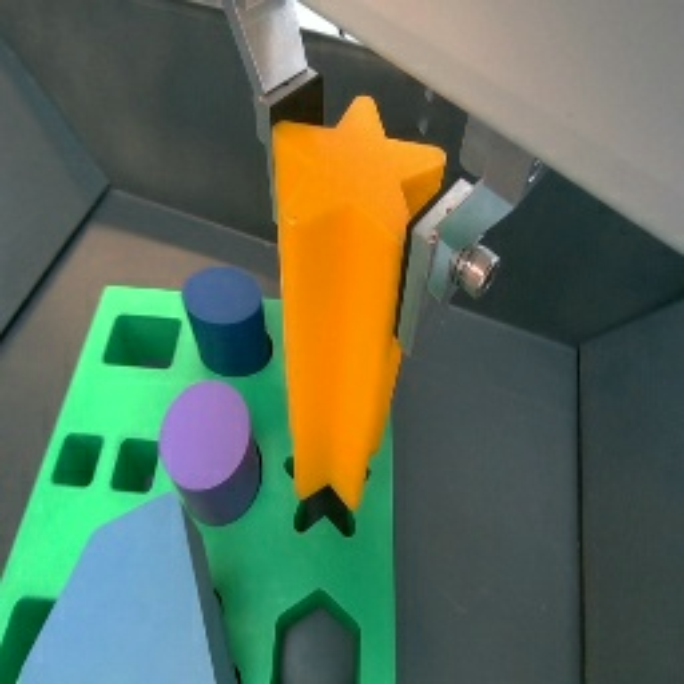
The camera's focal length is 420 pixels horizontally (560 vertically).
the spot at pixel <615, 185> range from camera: 6.5 centimeters
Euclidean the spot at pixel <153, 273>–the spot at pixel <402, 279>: 34.0 centimeters
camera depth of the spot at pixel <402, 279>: 12.4 centimeters
